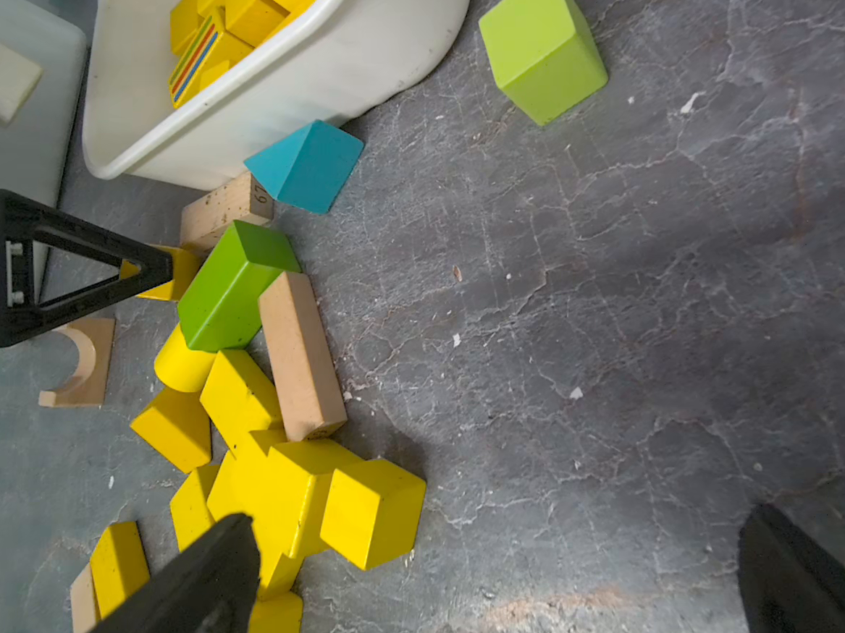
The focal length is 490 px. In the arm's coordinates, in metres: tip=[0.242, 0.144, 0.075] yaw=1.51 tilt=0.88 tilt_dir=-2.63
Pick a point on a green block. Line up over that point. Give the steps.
Green block: at (539, 42)
Spot straight below the gripper: (615, 498)
Offset right in the image ≈ -0.006 m
Offset up in the image ≈ 0.132 m
Image right, in the arm's axes = (cos(yaw), sin(yaw)) = (cos(1.51), sin(1.51)) = (0.061, 0.998)
Image up, in the arm's axes = (-sin(yaw), cos(yaw)) = (-0.998, 0.061)
Move = offset right · image right + offset up · image up = -0.006 · (0.061, 0.998) + 0.132 · (-0.998, 0.061) = (-0.132, 0.002) m
Goal = tip + move = (0.242, 0.144) + (-0.132, 0.002) = (0.110, 0.146) m
Distance to move = √((-0.132)² + 0.002²) = 0.132 m
Lined up already (within 0.02 m)? 0.132 ≥ 0.02, so no
